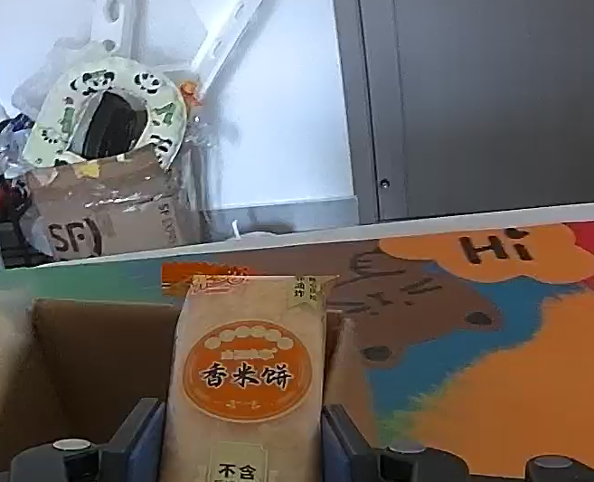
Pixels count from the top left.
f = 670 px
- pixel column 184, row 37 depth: 1.81 m
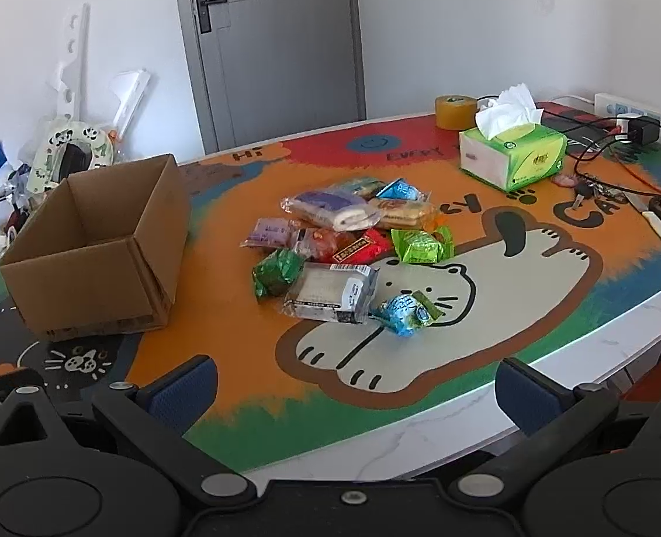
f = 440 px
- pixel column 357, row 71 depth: 2.12 m
